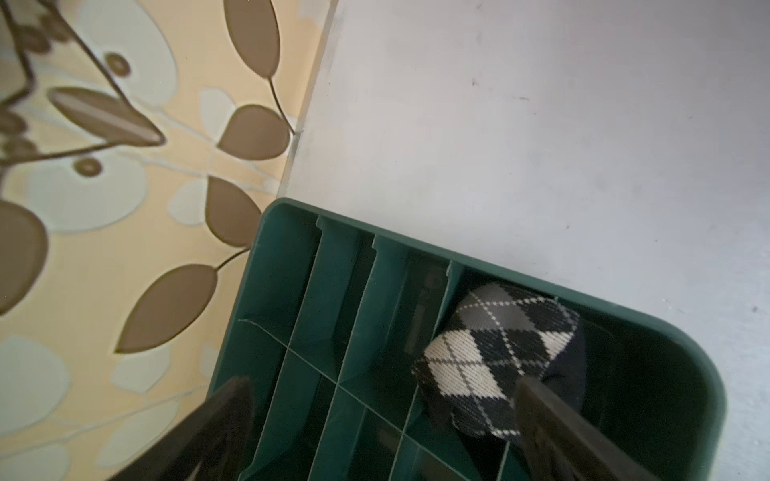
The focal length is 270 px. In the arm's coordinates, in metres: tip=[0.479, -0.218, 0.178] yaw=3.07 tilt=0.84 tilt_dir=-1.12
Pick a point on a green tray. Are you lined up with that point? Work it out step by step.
Green tray: pixel (346, 296)
Spot straight below the gripper: (448, 359)
Gap right in the image ≈ -0.126 m
Gap up in the image ≈ 0.042 m
Image right, in the arm's axes = (cos(yaw), sin(yaw)) = (cos(3.07), sin(3.07)) = (-0.997, 0.072)
Image up, in the arm's axes = (-sin(yaw), cos(yaw)) = (-0.072, -0.997)
Move = gap right × image right + gap up × image up = -0.126 × (-0.997, 0.072) + 0.042 × (-0.072, -0.997) = (0.123, -0.051) m
New position = tip + move = (0.479, -0.218) + (0.123, -0.051) = (0.602, -0.269) m
Distance to move = √(0.123² + (-0.051)²) = 0.133 m
Lined up (within 0.02 m)? 0.133 ≥ 0.02, so no
